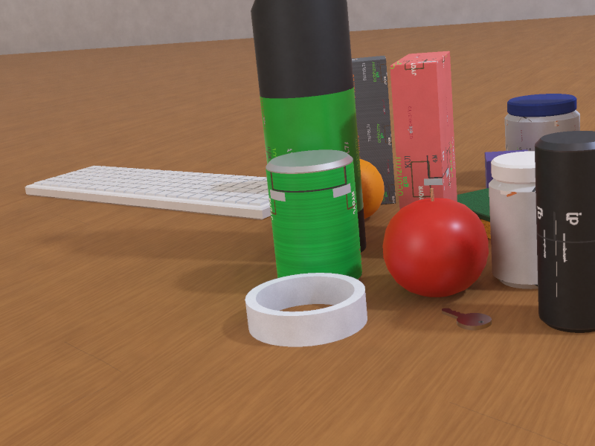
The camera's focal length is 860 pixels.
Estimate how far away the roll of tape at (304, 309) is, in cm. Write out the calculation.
True span ~ 8.9 cm
Edge pixels: (247, 314), (366, 304)
Span in pixels = sqrt((366 - 247)**2 + (314 - 304)**2) = 119 px
Distance from the camera = focal length * true span / span in pixels = 860 * 8.9 / 119 = 64.3 cm
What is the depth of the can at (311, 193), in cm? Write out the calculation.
True span ~ 10.6 cm
Edge pixels: (308, 151), (318, 272)
Span in pixels = sqrt((318 - 308)**2 + (272 - 151)**2) = 121 px
Distance from the camera = focal length * true span / span in pixels = 860 * 10.6 / 121 = 75.3 cm
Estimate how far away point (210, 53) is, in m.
3.73
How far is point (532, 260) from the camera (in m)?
0.68
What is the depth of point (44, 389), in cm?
59.6
